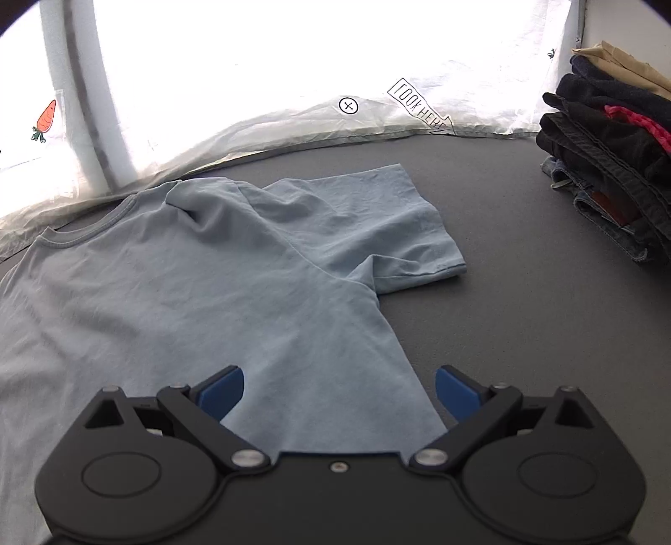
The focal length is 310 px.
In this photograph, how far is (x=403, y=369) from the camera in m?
0.178

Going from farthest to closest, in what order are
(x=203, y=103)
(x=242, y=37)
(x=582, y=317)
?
1. (x=203, y=103)
2. (x=242, y=37)
3. (x=582, y=317)

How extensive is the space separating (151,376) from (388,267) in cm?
18.8

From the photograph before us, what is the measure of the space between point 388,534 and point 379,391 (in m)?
0.138

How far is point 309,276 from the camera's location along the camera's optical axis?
0.226m

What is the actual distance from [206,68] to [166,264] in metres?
0.252

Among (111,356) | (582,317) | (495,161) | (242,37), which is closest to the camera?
(111,356)

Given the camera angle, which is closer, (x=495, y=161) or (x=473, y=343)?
(x=473, y=343)

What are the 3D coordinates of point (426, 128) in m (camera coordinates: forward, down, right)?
(0.444, -0.260, 0.135)

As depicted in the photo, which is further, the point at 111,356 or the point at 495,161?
the point at 495,161

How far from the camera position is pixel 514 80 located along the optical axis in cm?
40.7

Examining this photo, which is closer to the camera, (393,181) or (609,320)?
(609,320)

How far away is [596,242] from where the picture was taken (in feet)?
0.903

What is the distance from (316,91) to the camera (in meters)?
0.376

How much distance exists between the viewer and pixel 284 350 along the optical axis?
19.2 centimetres

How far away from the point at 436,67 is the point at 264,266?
0.417 meters

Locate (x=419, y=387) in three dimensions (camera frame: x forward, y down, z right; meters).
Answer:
(0.170, 0.056, 0.044)

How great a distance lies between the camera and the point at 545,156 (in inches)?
17.38

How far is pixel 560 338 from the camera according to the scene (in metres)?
0.196

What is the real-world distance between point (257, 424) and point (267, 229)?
0.156 m

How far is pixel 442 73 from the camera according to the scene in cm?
39.7

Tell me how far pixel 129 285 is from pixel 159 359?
0.312ft

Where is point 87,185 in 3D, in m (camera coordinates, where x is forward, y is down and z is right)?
(0.322, -0.152, -0.369)
